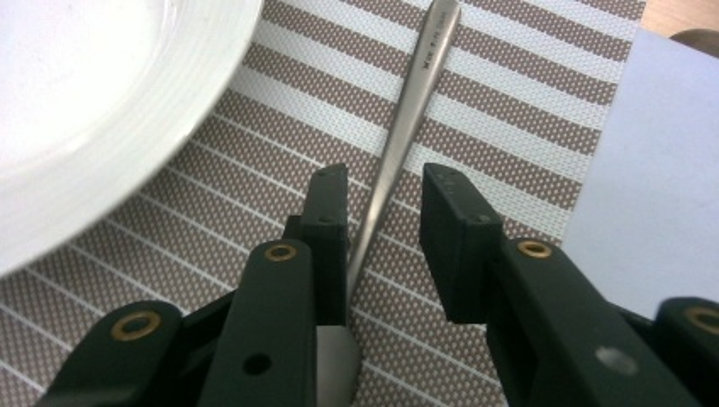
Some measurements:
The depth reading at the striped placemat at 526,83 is one hundred forty-one millimetres.
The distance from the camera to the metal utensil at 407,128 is one hundred thirty-two millimetres.
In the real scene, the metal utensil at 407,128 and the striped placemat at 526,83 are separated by fifty-two millimetres, point to point.
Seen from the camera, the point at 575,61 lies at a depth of one hundred forty-four millimetres.
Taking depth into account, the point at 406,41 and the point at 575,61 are sixty-seven millimetres apart.
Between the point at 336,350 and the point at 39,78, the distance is one hundred forty-five millimetres.
